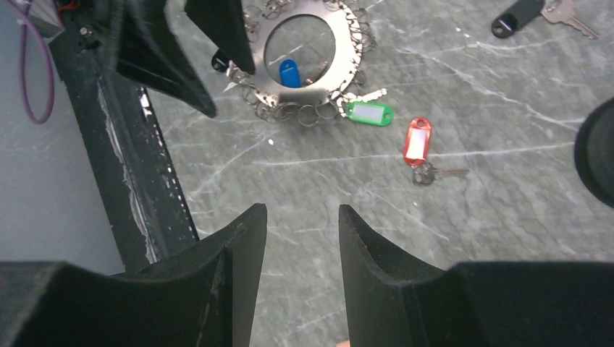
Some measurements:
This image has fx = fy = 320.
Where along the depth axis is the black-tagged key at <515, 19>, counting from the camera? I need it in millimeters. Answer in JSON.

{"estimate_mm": 296}

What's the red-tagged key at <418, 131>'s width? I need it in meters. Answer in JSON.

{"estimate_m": 0.022}

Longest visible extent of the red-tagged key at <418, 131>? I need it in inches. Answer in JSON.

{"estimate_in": 2.0}

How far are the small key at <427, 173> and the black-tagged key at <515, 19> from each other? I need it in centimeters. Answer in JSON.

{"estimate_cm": 16.6}

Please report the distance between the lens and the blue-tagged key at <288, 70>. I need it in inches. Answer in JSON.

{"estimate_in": 13.9}

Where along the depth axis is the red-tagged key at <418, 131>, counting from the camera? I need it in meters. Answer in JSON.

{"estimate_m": 0.315}

